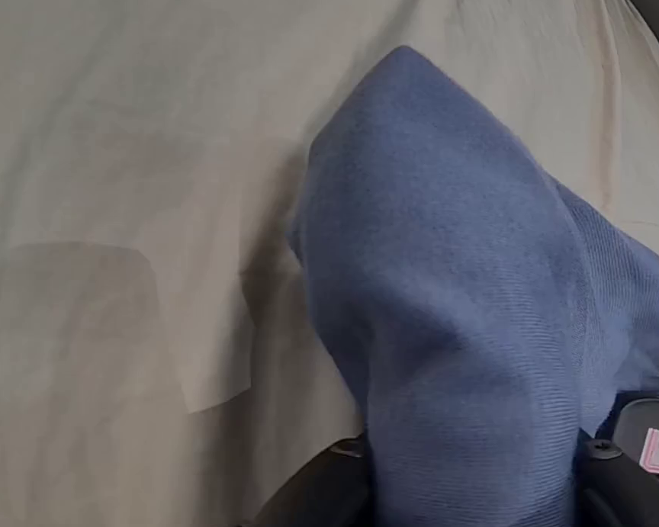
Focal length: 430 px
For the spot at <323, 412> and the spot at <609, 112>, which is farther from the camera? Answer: The spot at <609, 112>
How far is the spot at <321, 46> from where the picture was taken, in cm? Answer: Around 17.9 cm
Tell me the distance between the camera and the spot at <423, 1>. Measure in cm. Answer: Around 23.3 cm
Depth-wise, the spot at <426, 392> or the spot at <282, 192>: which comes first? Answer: The spot at <426, 392>
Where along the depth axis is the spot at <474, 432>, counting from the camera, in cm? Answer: Around 7.9 cm
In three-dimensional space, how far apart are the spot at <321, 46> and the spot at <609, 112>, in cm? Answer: Around 31.8 cm
